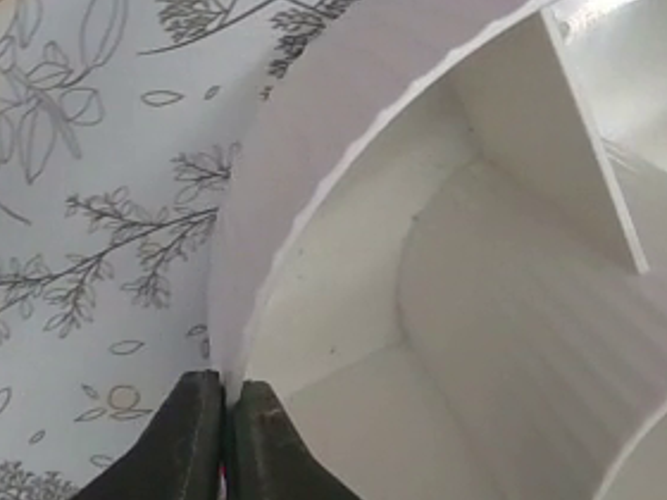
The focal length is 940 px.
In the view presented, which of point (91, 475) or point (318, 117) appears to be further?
point (91, 475)

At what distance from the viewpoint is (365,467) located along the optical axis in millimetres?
171

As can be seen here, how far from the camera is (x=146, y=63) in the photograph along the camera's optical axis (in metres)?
0.206

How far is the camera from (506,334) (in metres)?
0.152

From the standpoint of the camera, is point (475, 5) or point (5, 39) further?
point (5, 39)

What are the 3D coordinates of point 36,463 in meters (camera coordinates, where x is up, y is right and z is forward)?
(-0.055, -0.077, 0.233)

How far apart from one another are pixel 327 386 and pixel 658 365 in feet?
0.290

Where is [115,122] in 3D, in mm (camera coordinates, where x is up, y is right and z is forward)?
(29, -49, 208)

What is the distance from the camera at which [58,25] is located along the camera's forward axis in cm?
19.9

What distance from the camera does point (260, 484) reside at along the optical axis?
0.316 ft

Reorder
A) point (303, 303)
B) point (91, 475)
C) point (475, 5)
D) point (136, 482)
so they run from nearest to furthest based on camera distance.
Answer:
point (136, 482) < point (475, 5) < point (303, 303) < point (91, 475)

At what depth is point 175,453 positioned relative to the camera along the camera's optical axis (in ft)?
0.344

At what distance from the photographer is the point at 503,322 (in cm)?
15.3

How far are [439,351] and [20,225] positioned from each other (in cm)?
10.2

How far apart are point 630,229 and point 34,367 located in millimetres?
149

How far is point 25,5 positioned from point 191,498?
5.48 inches

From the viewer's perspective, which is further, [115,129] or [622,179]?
[115,129]

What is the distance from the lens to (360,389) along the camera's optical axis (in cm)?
19.5

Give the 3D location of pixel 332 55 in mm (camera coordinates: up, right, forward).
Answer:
(32, -1, 156)

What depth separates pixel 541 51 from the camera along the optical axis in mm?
129

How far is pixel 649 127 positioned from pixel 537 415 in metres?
0.081

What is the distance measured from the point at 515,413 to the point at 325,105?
0.179ft

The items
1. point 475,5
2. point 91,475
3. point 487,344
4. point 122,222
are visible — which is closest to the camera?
point 475,5
